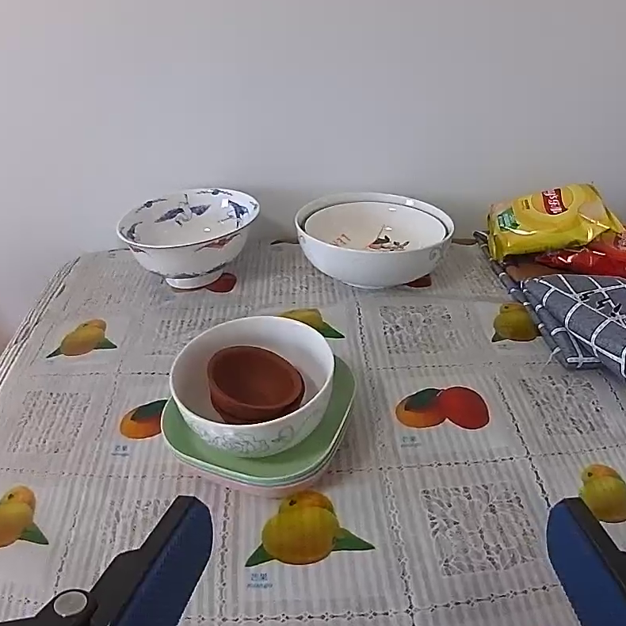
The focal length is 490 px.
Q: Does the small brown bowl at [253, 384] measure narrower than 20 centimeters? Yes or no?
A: Yes
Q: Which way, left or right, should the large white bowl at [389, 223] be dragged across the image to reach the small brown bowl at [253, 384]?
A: Left
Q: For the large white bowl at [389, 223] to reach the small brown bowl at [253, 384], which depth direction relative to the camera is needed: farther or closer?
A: Closer
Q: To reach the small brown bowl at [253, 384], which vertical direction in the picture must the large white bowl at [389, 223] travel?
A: Down
